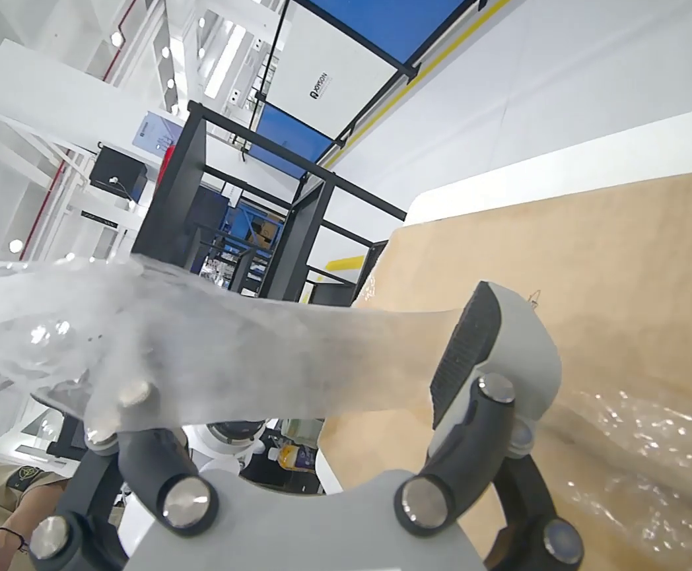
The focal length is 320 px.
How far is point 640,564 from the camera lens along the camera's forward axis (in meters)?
0.10

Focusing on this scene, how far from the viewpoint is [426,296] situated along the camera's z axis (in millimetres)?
253

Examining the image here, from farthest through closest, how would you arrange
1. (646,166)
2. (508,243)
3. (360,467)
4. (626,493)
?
(360,467), (508,243), (646,166), (626,493)

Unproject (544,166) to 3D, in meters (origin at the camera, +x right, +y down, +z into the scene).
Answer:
(0.121, -0.072, 0.198)

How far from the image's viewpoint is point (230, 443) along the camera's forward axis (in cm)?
30.3

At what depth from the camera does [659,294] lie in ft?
0.41

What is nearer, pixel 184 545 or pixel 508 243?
pixel 184 545

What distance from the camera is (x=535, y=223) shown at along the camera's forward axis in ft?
0.63

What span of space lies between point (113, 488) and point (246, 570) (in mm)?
44

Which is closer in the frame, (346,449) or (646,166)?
(646,166)

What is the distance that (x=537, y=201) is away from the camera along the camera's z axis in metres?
0.20

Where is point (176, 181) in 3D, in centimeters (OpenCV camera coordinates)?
(-36.6, -21.7, 64.6)

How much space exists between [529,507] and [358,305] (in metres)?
0.28

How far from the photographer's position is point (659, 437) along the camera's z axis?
111mm

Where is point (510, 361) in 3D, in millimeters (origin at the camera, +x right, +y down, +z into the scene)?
(39, 19, 80)

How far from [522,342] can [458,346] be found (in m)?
0.02

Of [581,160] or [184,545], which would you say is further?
[581,160]

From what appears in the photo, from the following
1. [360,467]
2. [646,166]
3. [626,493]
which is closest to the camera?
[626,493]

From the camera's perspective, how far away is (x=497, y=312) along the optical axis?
88mm

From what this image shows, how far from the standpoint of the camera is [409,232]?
1.050 feet

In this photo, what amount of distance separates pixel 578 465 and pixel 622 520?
0.070 ft

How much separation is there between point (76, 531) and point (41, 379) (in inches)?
1.72

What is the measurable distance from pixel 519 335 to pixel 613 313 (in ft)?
0.28
